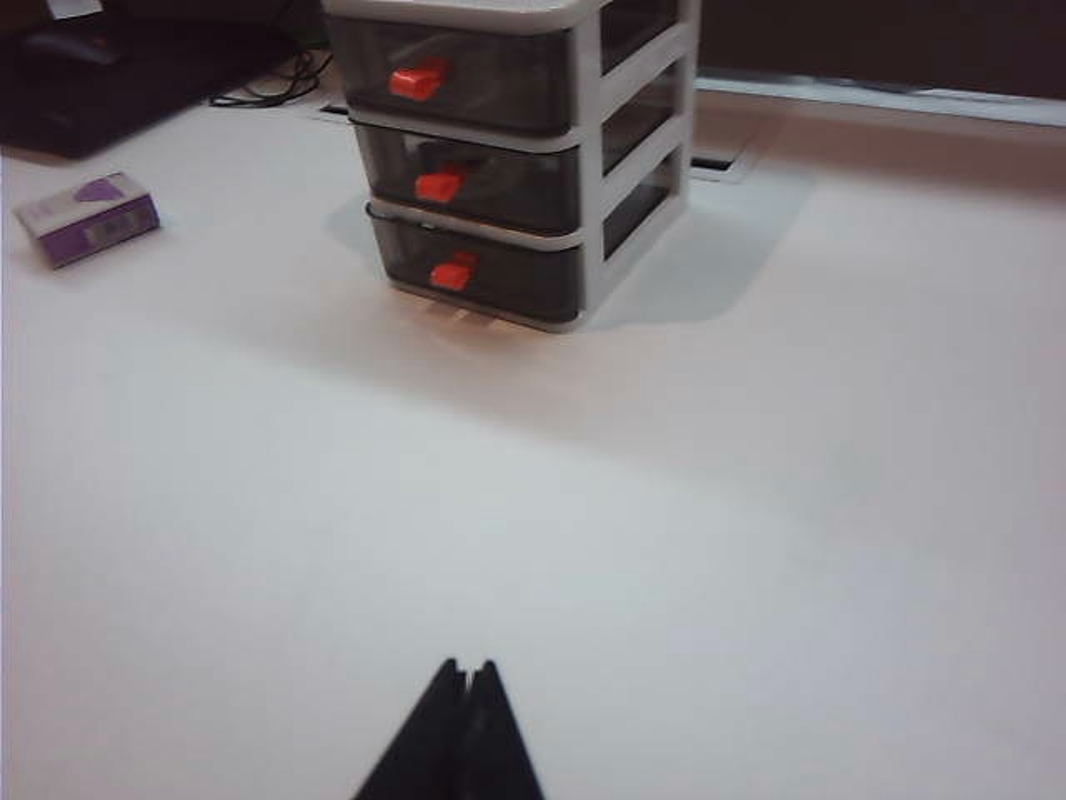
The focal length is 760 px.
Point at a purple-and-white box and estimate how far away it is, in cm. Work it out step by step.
Location: (109, 209)
Opposite edges: (76, 187), (101, 249)
Size in the image = √((101 − 76)² + (249 − 187)²) = 67 px
True size ≈ 4.6 cm
Distance from the camera = focal length × true size ÷ size in the image = 760 × 4.6 ÷ 67 = 52.2 cm
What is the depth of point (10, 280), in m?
0.48
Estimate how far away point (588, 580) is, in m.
0.28
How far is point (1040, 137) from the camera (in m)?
0.52
